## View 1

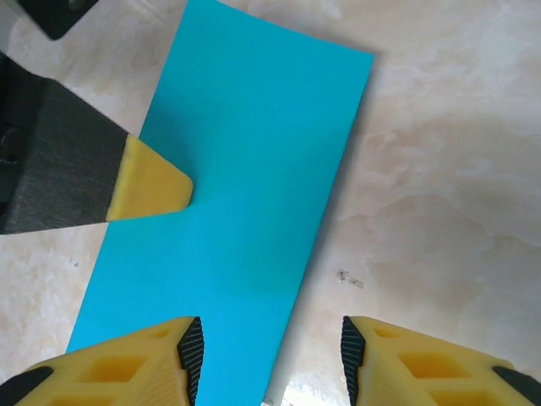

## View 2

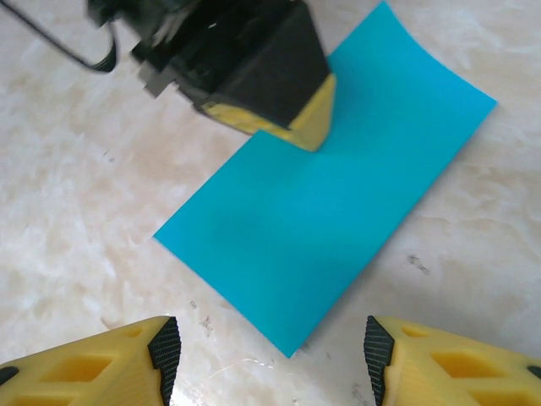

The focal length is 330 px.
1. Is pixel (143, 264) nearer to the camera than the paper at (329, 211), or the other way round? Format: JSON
{"answer": "paper at (329, 211)"}
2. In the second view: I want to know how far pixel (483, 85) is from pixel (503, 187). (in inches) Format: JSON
{"answer_in": 3.0}
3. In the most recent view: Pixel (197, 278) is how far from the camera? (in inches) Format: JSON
{"answer_in": 8.3}
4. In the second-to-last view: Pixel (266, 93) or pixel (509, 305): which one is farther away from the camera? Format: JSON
{"answer": "pixel (266, 93)"}
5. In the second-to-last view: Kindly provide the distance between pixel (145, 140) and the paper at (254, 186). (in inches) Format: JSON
{"answer_in": 2.3}
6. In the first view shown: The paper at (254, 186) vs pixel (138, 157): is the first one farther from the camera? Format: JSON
{"answer": true}
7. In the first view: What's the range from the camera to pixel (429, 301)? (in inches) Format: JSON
{"answer_in": 5.6}
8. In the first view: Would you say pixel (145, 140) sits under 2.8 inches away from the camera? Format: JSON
{"answer": false}
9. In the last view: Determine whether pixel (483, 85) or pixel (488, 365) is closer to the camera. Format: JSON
{"answer": "pixel (488, 365)"}
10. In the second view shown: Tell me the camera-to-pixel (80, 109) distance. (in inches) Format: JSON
{"answer_in": 11.6}
